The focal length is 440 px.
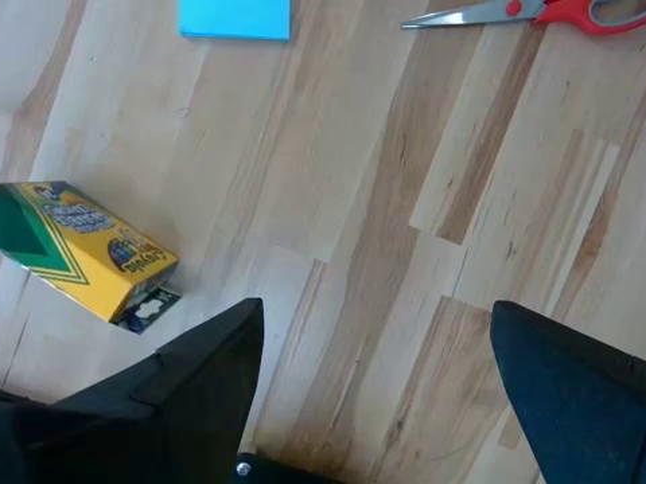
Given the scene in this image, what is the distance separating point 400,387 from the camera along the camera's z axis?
33.6cm

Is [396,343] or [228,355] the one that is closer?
[228,355]

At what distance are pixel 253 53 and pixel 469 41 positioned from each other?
15.9 cm

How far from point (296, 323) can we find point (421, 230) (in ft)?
0.388

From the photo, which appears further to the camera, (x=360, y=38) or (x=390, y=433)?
(x=390, y=433)

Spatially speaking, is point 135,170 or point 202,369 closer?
point 202,369

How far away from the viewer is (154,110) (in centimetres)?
32.1

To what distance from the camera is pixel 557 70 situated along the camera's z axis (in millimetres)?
319

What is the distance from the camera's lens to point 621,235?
0.330 metres

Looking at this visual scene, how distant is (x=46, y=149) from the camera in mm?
323

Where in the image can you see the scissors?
[547, 11]

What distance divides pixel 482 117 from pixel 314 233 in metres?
0.154

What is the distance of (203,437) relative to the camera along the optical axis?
7.2cm

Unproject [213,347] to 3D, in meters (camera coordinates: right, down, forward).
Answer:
(-0.019, 0.019, 0.078)

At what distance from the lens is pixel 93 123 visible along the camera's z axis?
32.1 centimetres

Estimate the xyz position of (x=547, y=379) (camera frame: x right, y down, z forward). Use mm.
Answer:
(43, 26, 80)

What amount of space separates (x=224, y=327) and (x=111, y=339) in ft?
0.943

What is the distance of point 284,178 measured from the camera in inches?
12.78
